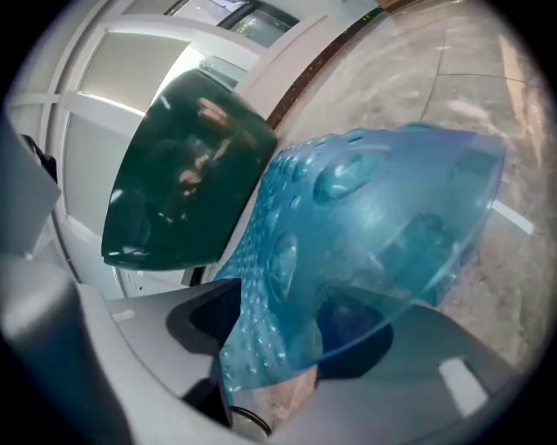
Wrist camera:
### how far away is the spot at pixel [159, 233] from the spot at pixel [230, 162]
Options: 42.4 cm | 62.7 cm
42.4 cm

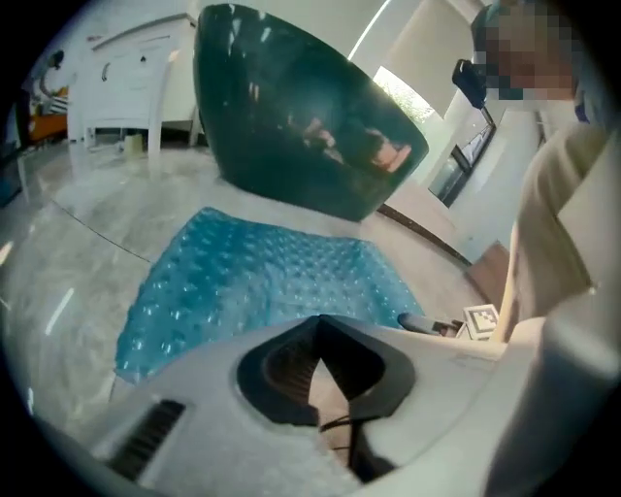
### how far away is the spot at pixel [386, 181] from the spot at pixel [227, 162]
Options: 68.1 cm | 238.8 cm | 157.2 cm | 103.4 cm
68.1 cm

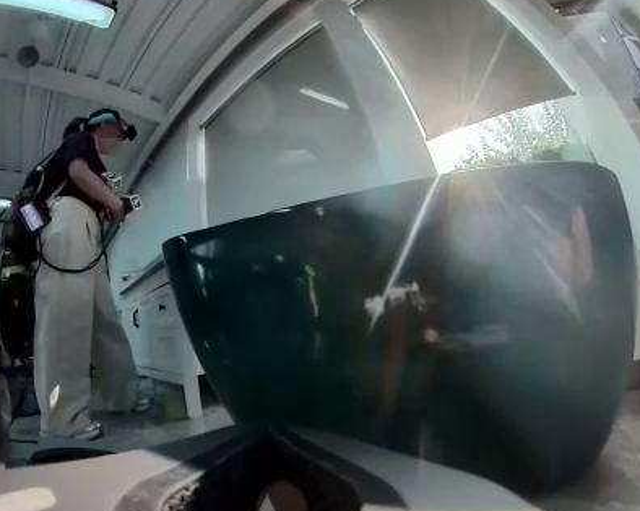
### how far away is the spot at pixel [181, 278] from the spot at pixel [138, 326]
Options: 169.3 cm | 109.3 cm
109.3 cm

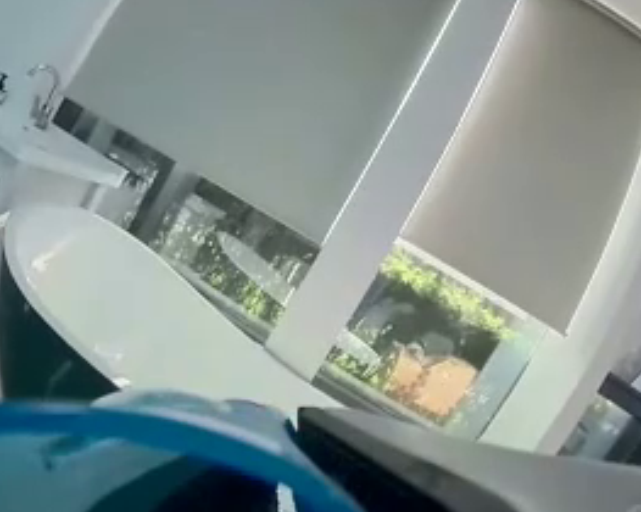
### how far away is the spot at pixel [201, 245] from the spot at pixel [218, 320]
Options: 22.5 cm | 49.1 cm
49.1 cm

